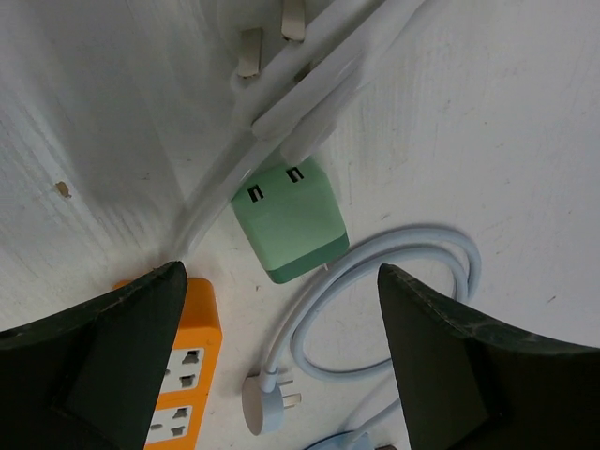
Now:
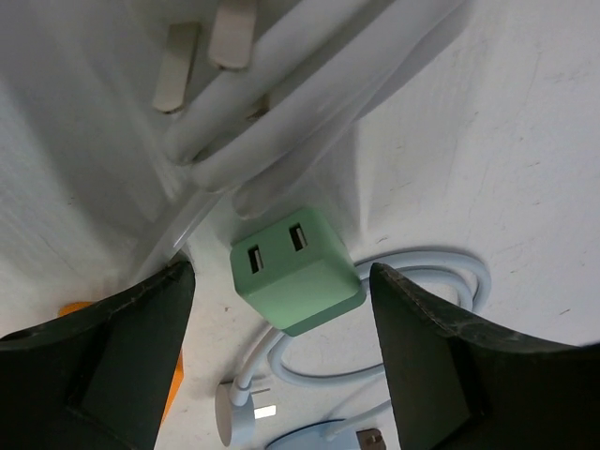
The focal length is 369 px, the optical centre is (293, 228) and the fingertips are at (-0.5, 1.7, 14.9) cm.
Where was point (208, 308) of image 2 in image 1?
[242, 287]
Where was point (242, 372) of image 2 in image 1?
[267, 362]
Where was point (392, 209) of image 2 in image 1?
[391, 187]
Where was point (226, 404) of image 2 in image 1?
[256, 391]
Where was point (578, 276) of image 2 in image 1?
[556, 258]
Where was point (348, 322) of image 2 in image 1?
[360, 306]
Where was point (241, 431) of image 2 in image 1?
[272, 417]
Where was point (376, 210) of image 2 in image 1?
[379, 188]
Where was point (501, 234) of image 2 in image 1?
[482, 213]
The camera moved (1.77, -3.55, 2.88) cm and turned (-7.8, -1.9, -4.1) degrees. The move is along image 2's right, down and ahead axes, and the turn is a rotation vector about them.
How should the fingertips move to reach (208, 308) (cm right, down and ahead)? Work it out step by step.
In image 1: (242, 287)
Lens distortion: small
Corrected for the turn = (242, 287) rotated by (7.8, 1.9, 4.1) degrees = (253, 233)
Shift in y = 233 - 308 = -75 px
Pixels from centre = 233 - 228 = 5 px
Depth = (focal length * move down - pixels from centre * move ahead) / shift = (369 * (-3.55) - 5 * 2.88) / (-75) = (-1309.95 - 14.4) / (-75) = -1324.35 / (-75) = 17.7 cm
Right of the camera = (x - centre x) * depth / focal length = (208 - 293) * 17.7 / 369 = -4.1 cm
Down from the camera = (y - centre y) * depth / focal length = (308 - 228) * 17.7 / 369 = 3.8 cm
Offset = (right, down, depth) - fingertips = (-4.1, 3.8, 17.7) - (-0.5, 1.7, 14.9) = (-3.6, 2.1, 2.8) cm
Between the fingers? no
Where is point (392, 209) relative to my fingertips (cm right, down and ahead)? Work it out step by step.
In image 1: (391, 187)
Lens distortion: small
Corrected for the turn = (391, 187) rotated by (7.8, 1.9, 4.1) degrees = (411, 142)
Shift in y = 142 - 209 = -67 px
Pixels from centre = 142 - 228 = -86 px
Depth = (focal length * move down - pixels from centre * move ahead) / shift = (369 * (-3.55) - (-86) * 2.88) / (-67) = (-1309.95 - (-247.68)) / (-67) = -1062.27 / (-67) = 15.9 cm
Right of the camera = (x - centre x) * depth / focal length = (392 - 293) * 15.9 / 369 = 4.3 cm
Down from the camera = (y - centre y) * depth / focal length = (209 - 228) * 15.9 / 369 = -0.8 cm
Offset = (right, down, depth) - fingertips = (4.3, -0.8, 15.9) - (-0.5, 1.7, 14.9) = (4.8, -2.5, 1.0) cm
Between the fingers? no
